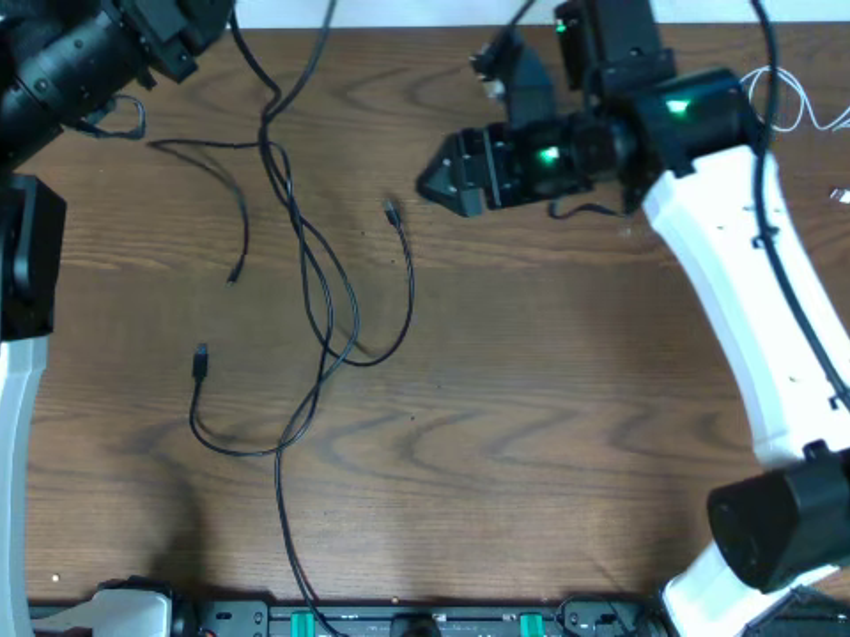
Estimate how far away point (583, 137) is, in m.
0.573
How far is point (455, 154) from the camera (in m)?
0.631
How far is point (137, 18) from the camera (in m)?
0.362
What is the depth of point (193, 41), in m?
0.401
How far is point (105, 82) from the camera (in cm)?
39.4
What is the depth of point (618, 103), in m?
0.493
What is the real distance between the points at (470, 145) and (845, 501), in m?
0.354
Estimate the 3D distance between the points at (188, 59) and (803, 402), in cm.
35.7
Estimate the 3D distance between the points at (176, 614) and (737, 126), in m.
0.577
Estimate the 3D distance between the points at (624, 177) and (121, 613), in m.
0.474
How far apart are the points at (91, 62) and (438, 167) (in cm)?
34.6
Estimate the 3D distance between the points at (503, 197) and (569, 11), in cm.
13.9
